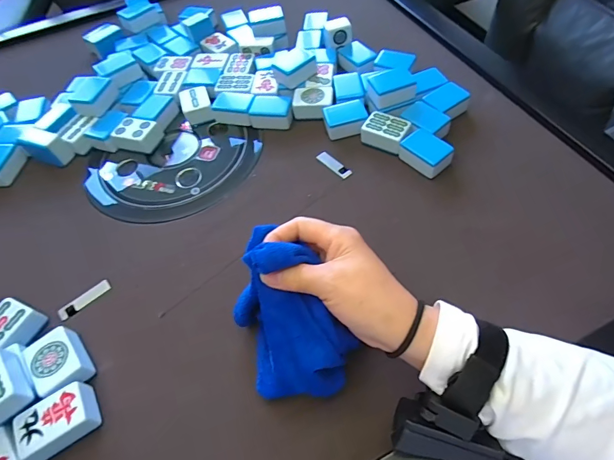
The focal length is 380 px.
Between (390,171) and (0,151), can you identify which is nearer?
(390,171)

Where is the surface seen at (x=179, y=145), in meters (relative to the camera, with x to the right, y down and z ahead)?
(-0.180, -0.121, 0.559)

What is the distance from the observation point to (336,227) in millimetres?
291

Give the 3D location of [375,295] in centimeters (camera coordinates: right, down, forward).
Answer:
(4.8, 4.5, 25.8)

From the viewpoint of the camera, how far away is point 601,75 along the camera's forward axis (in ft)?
2.234

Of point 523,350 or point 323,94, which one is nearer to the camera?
point 523,350

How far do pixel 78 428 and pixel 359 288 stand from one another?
10.11 inches

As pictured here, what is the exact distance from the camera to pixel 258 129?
1.697 feet

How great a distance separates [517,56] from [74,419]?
0.985 metres

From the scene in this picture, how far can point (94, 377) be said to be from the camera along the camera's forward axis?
361mm

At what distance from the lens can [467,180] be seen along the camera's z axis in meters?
0.430

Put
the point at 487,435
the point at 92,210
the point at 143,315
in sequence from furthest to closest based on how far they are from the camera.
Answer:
1. the point at 92,210
2. the point at 143,315
3. the point at 487,435

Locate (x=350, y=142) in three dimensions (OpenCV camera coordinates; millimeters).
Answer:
(57, -110, 478)

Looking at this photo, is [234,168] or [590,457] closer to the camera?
[590,457]

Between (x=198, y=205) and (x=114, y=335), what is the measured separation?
16.6cm

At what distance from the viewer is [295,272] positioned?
287mm

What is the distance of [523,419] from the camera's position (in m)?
0.239

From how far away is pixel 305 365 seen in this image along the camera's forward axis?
289mm

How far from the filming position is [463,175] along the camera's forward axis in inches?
17.08

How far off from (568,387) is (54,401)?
39.0 cm

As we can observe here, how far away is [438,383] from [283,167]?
1.022ft

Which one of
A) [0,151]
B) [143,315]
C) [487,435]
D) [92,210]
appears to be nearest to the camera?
[487,435]

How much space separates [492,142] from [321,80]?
240mm
